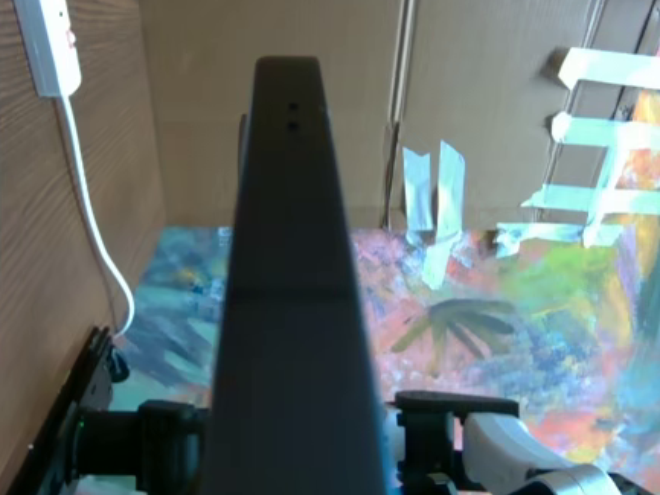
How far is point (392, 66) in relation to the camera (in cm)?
86.8

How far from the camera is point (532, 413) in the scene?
135.0 cm

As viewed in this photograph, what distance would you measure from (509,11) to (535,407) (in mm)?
978

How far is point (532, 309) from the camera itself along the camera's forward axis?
1.174 m

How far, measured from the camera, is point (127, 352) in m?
1.127

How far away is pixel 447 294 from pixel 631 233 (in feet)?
1.295

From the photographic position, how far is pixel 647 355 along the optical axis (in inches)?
49.92

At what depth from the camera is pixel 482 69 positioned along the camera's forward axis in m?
0.885

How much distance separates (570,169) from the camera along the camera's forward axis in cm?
99.9

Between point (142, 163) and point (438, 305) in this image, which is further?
point (438, 305)

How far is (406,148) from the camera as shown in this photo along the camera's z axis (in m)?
0.945

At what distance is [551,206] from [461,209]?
7.20 inches

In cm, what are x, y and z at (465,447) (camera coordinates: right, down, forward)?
(12.6, 18.8, 47.4)

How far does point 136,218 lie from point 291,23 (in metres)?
0.410

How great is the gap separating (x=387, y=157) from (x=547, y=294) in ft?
1.677

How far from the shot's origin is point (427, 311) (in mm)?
1151

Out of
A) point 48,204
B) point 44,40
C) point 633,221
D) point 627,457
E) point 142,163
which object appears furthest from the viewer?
point 627,457

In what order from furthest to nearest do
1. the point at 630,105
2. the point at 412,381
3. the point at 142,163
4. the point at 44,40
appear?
the point at 412,381 → the point at 630,105 → the point at 142,163 → the point at 44,40

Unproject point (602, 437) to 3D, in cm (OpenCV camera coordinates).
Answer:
(74.2, 52.2, 140.6)

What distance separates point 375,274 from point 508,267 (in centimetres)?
28.7

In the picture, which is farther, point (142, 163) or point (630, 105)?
point (630, 105)

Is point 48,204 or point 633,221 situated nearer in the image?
point 48,204

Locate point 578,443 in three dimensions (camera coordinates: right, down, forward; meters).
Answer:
(0.682, 0.544, 1.414)
